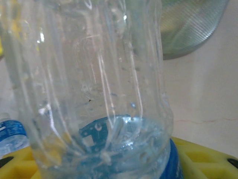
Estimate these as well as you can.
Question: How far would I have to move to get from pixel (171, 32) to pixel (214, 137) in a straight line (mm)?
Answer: About 177 mm

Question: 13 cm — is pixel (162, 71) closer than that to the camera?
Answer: Nope

